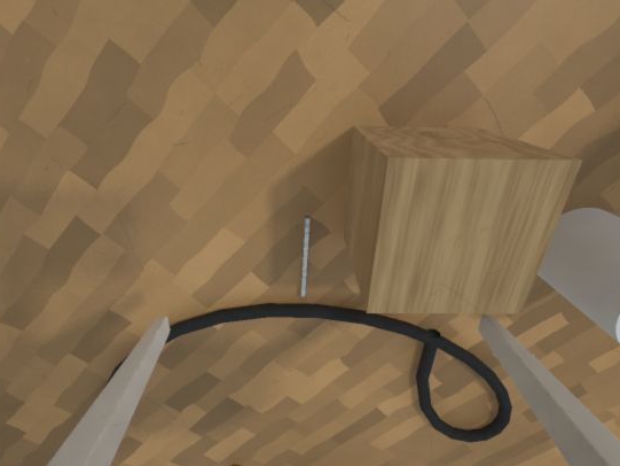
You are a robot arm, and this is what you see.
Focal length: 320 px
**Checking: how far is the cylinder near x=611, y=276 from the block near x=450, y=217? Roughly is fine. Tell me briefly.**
72 mm

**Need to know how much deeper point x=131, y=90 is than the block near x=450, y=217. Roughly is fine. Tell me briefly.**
Close to 23 mm.

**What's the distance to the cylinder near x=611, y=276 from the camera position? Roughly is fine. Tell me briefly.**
Maybe 112 mm.

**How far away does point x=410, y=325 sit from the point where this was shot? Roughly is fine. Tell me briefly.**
157 mm from the camera.

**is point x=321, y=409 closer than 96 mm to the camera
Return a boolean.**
False

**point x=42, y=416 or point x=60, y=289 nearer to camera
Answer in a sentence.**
That's point x=60, y=289.

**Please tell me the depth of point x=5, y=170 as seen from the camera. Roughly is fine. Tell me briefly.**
About 116 mm from the camera.

